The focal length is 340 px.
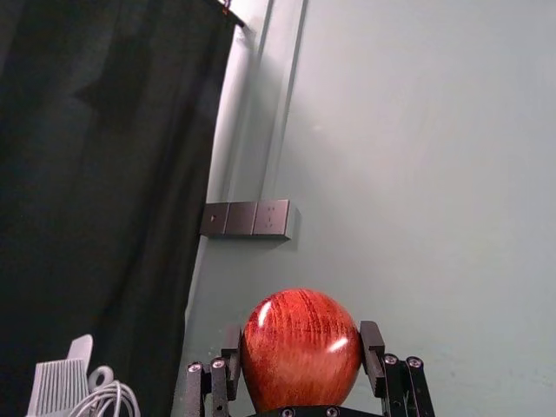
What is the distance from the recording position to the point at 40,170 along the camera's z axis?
70.3 centimetres

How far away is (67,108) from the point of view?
748mm

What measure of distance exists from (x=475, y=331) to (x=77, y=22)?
40.58 inches

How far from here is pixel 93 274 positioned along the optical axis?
0.755 meters

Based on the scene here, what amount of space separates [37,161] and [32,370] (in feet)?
1.379

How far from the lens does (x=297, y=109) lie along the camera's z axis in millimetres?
905

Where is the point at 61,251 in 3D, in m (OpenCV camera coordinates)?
(-0.457, 0.089, 0.717)

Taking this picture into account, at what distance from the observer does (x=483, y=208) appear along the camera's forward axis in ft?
2.020

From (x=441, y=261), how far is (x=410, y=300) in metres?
0.092

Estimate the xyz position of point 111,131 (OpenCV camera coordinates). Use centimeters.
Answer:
(-39.5, -18.6, 81.1)

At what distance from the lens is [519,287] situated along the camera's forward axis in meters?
0.555

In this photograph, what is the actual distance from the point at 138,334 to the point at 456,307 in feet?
2.233

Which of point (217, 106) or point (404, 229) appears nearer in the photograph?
point (404, 229)

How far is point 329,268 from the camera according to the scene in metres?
0.731

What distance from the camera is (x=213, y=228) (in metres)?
0.869

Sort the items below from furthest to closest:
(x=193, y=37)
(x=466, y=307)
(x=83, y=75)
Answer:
(x=193, y=37), (x=83, y=75), (x=466, y=307)

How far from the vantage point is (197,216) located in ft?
2.959

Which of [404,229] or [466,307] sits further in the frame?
[404,229]

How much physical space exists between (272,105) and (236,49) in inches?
11.78

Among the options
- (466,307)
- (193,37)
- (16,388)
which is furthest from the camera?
(193,37)

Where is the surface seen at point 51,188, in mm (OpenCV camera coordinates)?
(-476, -43, 715)

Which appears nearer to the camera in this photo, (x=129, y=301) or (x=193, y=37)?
(x=129, y=301)

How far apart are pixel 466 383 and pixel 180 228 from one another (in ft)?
2.264
